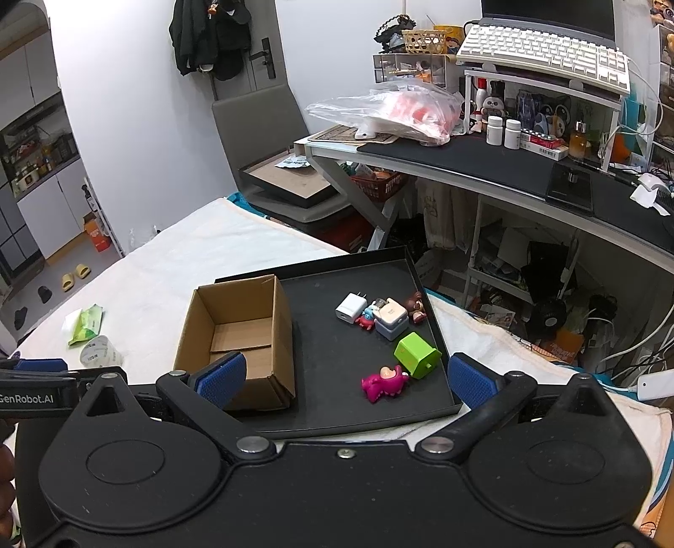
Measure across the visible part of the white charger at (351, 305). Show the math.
Real span ≈ 5.2 cm
Endpoints: (341, 319), (360, 296)
Apparent span = sqrt((360 - 341)^2 + (319 - 296)^2) = 30 px
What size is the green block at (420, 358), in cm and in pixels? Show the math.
Real span ≈ 6.2 cm
Endpoints: (403, 337), (431, 371)
Apparent span = sqrt((431 - 403)^2 + (371 - 337)^2) = 44 px
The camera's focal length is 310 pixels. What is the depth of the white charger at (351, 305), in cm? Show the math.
Depth = focal length * real span / apparent span = 310 * 5.2 / 30 = 53.7 cm
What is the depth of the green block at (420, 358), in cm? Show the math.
Depth = focal length * real span / apparent span = 310 * 6.2 / 44 = 43.7 cm
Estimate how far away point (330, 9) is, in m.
0.795
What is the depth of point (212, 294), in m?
0.503
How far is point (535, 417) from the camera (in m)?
0.077
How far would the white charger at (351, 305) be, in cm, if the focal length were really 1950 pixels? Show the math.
Depth = focal length * real span / apparent span = 1950 * 5.2 / 30 = 338.0 cm
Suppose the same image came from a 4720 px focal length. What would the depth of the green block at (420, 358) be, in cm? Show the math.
Depth = focal length * real span / apparent span = 4720 * 6.2 / 44 = 665.1 cm
